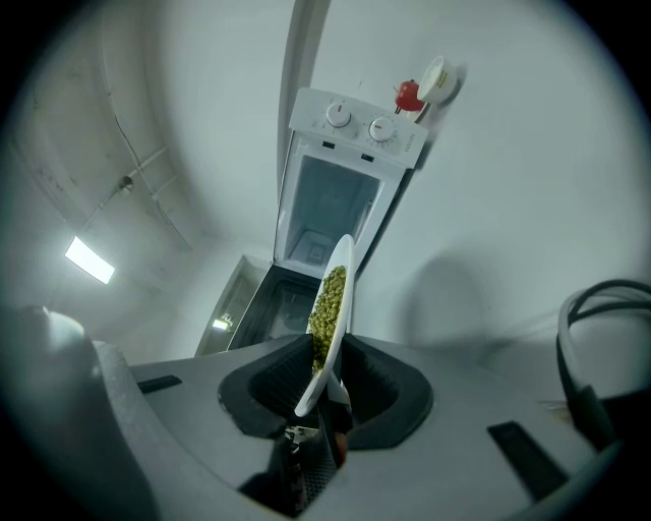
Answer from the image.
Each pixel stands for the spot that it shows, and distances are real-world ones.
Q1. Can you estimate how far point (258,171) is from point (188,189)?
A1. 51.7 inches

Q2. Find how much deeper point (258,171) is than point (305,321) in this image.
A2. 37.8 inches

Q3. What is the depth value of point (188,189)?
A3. 63.9 inches

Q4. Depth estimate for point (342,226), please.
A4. 24.4 inches

